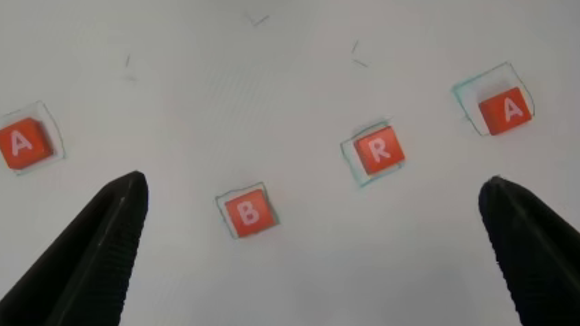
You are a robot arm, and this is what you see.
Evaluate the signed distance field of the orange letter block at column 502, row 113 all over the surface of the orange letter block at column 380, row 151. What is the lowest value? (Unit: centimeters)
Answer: 7.7
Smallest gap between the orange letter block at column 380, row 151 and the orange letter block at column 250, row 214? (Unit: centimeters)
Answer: 7.9
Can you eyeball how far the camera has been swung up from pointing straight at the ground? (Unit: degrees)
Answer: 9
